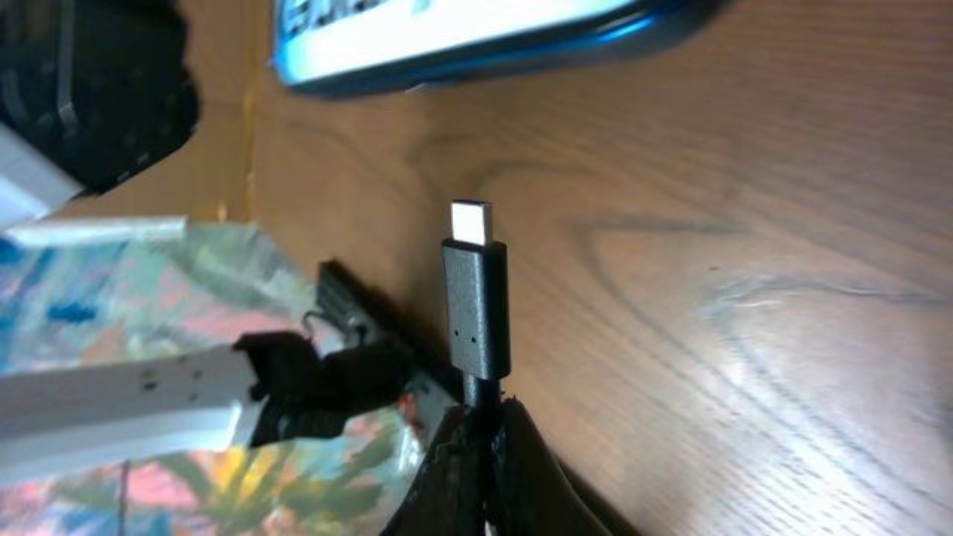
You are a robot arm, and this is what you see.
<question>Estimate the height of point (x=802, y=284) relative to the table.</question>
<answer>Approx. 0.0 centimetres</answer>
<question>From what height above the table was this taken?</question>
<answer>Approx. 25.7 centimetres</answer>
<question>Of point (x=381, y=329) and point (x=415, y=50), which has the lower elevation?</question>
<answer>Point (x=381, y=329)</answer>
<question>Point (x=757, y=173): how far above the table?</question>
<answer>Approx. 0.0 centimetres</answer>
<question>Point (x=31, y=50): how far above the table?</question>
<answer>Approx. 25.9 centimetres</answer>
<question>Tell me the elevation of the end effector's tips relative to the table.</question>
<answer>Approx. 20.0 centimetres</answer>
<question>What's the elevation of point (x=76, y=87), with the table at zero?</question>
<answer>Approx. 24.9 centimetres</answer>
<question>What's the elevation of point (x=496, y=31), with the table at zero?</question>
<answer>Approx. 22.4 centimetres</answer>
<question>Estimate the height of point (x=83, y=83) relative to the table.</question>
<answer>Approx. 24.7 centimetres</answer>
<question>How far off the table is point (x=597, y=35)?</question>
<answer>Approx. 22.2 centimetres</answer>
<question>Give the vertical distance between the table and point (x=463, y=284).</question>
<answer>Approx. 20.1 centimetres</answer>
